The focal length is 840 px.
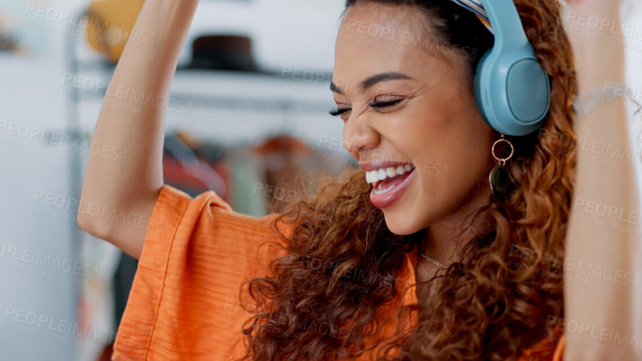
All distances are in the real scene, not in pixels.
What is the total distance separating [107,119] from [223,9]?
1980 millimetres

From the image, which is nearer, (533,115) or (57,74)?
(533,115)

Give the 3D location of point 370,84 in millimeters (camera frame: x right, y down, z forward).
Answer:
(61, -117, 1016)

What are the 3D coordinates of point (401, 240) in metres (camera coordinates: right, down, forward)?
(0.11, 0.08, 1.16)

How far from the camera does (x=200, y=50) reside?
2.70 meters

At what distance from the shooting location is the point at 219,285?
1174 mm

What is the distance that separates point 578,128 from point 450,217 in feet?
1.19

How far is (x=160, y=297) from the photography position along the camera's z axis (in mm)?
1159

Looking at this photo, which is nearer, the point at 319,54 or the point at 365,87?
the point at 365,87

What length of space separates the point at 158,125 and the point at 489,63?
0.46m

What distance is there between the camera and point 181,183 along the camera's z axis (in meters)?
2.41

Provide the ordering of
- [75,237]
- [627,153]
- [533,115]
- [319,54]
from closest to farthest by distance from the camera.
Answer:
[627,153]
[533,115]
[75,237]
[319,54]

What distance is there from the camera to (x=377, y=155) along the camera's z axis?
1.03 metres

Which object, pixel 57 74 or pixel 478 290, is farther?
pixel 57 74

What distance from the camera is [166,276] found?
3.78 feet

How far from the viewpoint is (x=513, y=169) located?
1.04 metres

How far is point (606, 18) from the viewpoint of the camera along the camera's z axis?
2.40 feet

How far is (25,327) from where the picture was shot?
2748mm

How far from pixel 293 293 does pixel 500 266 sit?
0.29 meters

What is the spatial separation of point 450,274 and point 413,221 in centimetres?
9

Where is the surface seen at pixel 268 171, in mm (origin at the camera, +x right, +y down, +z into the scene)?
(-171, -30, 2786)

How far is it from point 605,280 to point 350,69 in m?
0.43

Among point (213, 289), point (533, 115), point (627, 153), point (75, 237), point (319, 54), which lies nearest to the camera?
point (627, 153)
